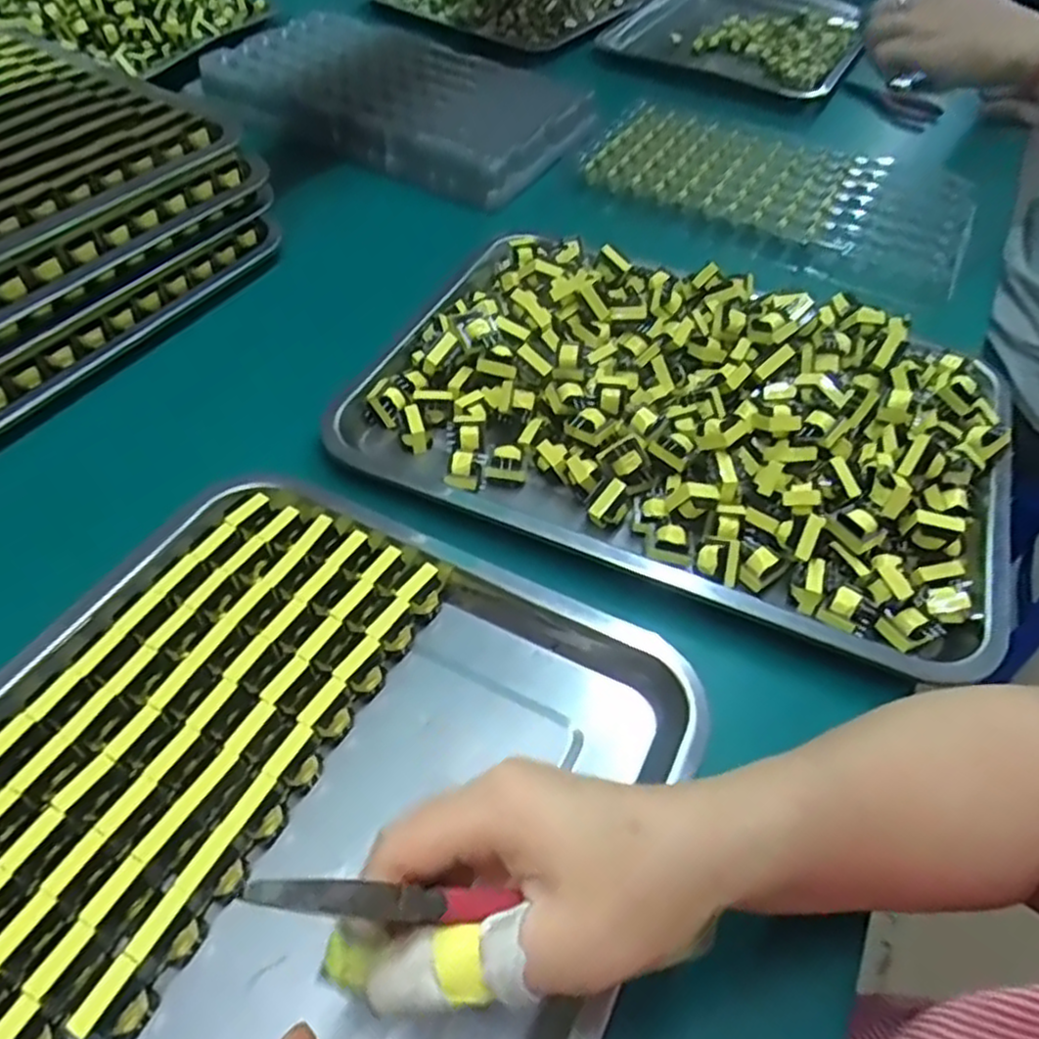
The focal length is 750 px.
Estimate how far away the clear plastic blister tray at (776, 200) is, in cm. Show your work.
Edge pixels: (581, 155), (968, 246)
Actual size ≈ 37.2 cm
Apparent size = √((968 - 581)² + (246 - 155)²) = 398 px
Distance from the camera = focal length × actual size / apparent size = 750 × 37.2 / 398 = 70.1 cm
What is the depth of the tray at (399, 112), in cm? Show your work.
Edge pixels: (212, 51), (554, 162)
Actual size ≈ 35.3 cm
Apparent size = √((554 - 212)² + (162 - 51)²) = 360 px
Distance from the camera = focal length × actual size / apparent size = 750 × 35.3 / 360 = 73.5 cm
